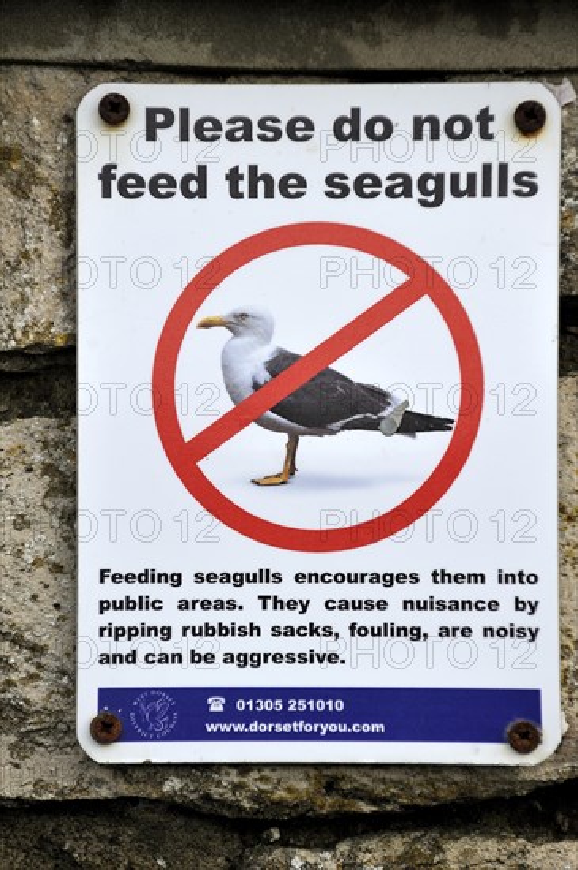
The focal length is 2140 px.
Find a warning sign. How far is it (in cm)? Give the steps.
Position in the image: (315, 424)
Edges: (315, 87), (320, 756)
Size in pixels = √((320 - 315)² + (756 - 87)²) = 669 px
Physical size ≈ 29.2 cm
Distance = focal length × physical size / size in pixels = 2140 × 29.2 / 669 = 93.4 cm
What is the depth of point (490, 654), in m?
0.927
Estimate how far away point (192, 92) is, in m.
0.937
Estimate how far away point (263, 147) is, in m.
0.935
